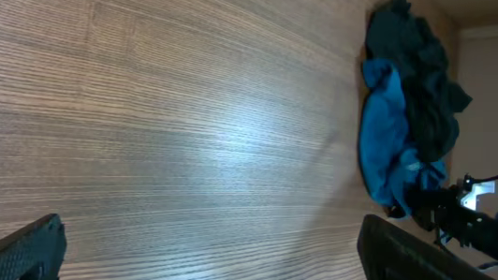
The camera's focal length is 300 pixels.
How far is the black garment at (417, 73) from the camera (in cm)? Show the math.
Actual span ≈ 28.4 cm
Edges: (384, 6), (453, 145)
Span in pixels = √((453 − 384)² + (145 − 6)²) = 155 px
Depth = focal length × actual span ÷ span in pixels = 300 × 28.4 ÷ 155 = 55.0 cm
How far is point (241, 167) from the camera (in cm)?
36.1
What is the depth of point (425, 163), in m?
0.58
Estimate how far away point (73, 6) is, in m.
0.25
